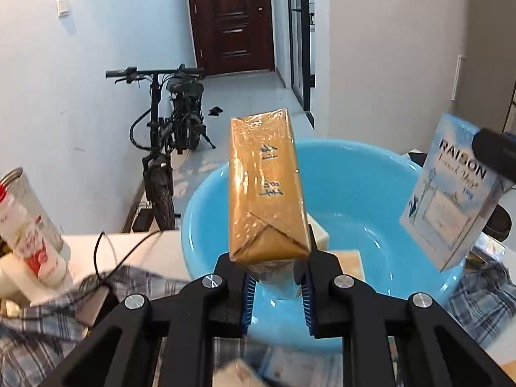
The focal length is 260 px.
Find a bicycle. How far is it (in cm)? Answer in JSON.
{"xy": [180, 132], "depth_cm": 159.4}
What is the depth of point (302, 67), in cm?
235.8
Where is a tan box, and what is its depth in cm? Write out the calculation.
Location: (267, 210)
Edge pixels: (229, 193), (301, 183)
Size in the image = √((301 − 229)² + (193 − 183)²) = 73 px
Real size ≈ 2.0 cm
Depth = focal length × real size ÷ size in the image = 260 × 2.0 ÷ 73 = 7.1 cm
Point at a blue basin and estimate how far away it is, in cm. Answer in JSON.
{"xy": [357, 187], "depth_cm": 36.8}
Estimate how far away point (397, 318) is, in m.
0.061
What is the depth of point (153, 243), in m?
0.371
